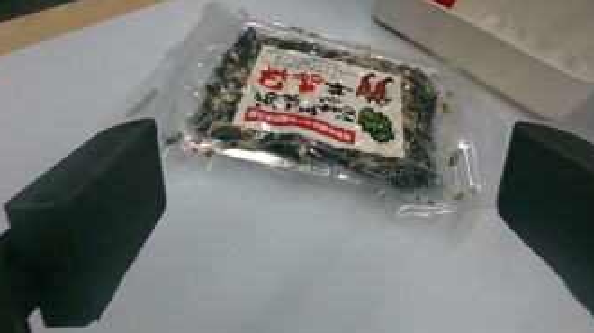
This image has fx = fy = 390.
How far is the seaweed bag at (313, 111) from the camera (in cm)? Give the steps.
Actual size ≈ 24.8 cm
Endpoints: (160, 67), (476, 158)
Size in the image = √((476 − 160)² + (158 − 67)²) = 329 px
Depth = focal length × actual size ÷ size in the image = 390 × 24.8 ÷ 329 = 29.4 cm
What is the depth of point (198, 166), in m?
0.253
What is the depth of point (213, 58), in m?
0.308
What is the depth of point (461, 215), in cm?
26.4
